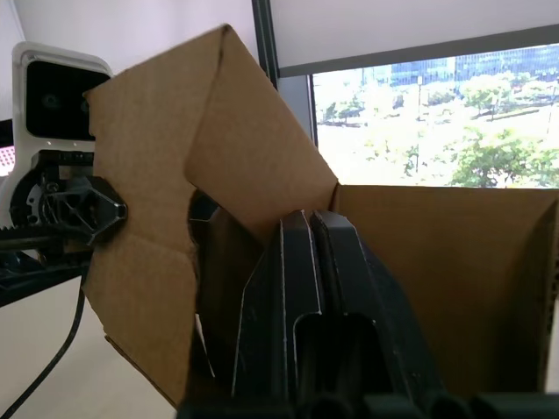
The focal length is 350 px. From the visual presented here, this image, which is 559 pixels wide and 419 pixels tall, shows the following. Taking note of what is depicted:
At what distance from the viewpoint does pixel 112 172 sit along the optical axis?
12.6 centimetres

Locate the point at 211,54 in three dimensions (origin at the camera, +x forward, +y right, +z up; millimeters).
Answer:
(76, -15, 35)

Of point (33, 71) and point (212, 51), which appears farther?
point (33, 71)

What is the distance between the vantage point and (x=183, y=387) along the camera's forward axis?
3.33 inches

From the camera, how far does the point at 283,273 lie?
0.068 m

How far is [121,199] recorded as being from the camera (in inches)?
4.52

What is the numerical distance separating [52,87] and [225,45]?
0.459ft

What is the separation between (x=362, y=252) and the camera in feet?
0.234

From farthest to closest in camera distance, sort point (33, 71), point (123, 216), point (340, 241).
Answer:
point (33, 71), point (123, 216), point (340, 241)

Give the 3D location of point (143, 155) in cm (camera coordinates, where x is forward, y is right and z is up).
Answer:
(10.2, -4.1, 1.6)

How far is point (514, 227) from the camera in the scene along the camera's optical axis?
83 mm

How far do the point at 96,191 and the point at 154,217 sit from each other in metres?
0.038

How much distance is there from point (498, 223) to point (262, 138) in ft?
0.210

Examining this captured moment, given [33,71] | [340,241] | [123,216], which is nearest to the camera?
[340,241]

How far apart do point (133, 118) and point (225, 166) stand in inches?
1.69

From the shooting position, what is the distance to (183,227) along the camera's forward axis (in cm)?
8.5

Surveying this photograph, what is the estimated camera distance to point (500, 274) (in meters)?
0.084

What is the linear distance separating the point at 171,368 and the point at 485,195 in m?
0.093

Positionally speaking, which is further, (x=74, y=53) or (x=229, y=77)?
(x=74, y=53)

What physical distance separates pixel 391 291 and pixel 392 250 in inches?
1.62

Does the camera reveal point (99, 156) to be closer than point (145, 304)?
No

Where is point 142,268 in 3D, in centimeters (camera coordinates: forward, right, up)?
(10.3, -4.1, -1.8)

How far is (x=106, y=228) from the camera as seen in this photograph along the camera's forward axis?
0.386ft
